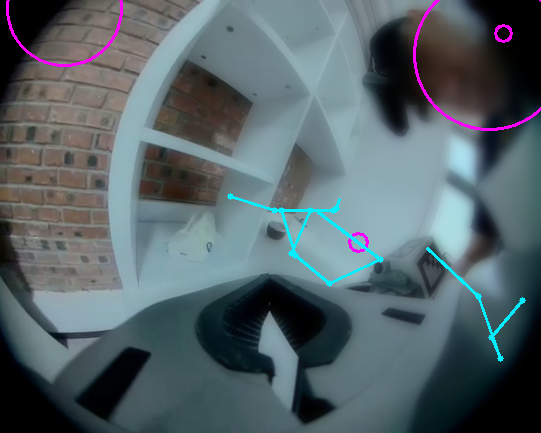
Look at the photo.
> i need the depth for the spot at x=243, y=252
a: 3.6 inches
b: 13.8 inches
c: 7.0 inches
b
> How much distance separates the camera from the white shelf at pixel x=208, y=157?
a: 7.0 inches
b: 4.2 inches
a
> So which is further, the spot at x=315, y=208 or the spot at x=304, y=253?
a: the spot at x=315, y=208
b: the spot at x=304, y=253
a
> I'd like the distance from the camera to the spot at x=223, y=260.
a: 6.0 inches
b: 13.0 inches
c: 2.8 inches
b
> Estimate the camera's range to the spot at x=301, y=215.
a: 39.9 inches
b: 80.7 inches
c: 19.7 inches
a
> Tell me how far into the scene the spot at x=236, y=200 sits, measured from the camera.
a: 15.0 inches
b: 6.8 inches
a
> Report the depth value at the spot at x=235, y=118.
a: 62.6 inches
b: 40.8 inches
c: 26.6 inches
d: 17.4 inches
d
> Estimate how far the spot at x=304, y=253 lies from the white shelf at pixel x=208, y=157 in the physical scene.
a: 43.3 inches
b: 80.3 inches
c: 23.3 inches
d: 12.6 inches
c
